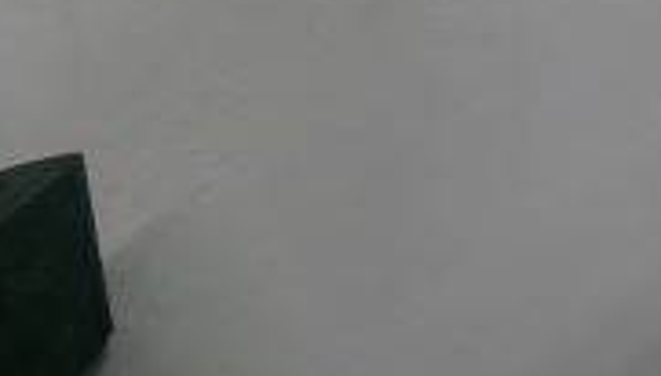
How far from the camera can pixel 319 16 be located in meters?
0.118

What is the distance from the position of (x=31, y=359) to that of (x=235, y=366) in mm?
26

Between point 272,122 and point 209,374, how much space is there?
0.035 metres

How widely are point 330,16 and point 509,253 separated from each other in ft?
0.146

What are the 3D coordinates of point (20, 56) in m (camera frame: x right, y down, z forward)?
(-0.043, -0.019, 0.120)

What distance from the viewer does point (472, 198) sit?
4.07 inches

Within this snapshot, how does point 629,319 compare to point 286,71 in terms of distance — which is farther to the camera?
point 286,71

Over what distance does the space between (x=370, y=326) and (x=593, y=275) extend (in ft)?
0.095

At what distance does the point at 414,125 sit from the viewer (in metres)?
0.109

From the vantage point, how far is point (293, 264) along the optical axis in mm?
102

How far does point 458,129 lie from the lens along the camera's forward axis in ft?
0.354

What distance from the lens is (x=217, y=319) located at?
10.0 cm

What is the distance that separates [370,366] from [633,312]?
0.033m

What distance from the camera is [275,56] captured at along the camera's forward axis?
0.116 meters

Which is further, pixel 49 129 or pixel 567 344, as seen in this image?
pixel 49 129

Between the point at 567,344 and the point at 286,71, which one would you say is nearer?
the point at 567,344

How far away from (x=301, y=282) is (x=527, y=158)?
34 millimetres

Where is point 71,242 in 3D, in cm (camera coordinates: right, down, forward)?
(-2.6, 0.6, 8.4)

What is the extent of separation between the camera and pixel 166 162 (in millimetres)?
110

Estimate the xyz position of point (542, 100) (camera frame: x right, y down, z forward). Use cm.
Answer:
(3.0, -1.2, 10.9)

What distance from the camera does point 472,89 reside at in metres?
0.111
